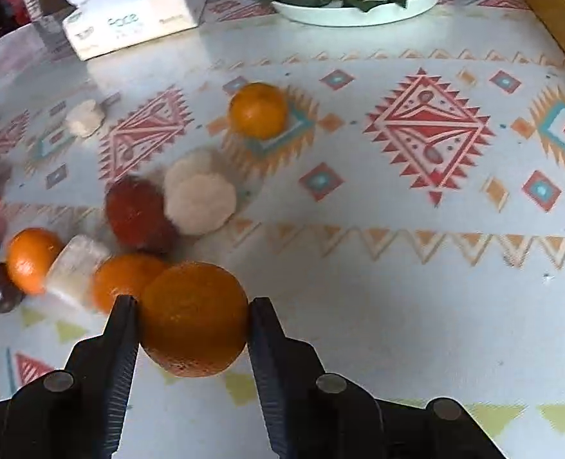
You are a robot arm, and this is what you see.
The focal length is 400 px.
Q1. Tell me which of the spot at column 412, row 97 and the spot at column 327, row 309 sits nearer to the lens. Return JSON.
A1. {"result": "spot at column 327, row 309"}

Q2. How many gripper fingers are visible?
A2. Two fingers

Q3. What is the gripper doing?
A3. Holding a round orange fruit

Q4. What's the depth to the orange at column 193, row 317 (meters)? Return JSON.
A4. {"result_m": 0.102}

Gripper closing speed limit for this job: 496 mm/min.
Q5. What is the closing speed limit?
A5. 496 mm/min

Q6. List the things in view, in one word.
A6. Produce

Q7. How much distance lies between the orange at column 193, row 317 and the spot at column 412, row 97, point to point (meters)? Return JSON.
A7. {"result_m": 0.176}

